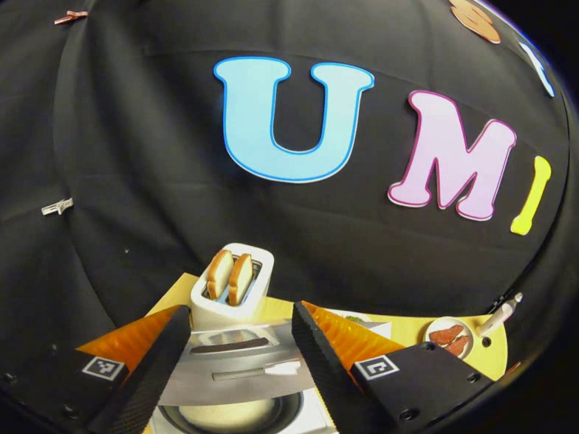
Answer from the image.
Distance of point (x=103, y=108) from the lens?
41.1 cm
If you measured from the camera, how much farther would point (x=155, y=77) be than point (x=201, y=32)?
5.4 cm
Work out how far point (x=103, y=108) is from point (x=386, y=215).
79.1 cm
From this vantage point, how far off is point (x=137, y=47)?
34.4 cm
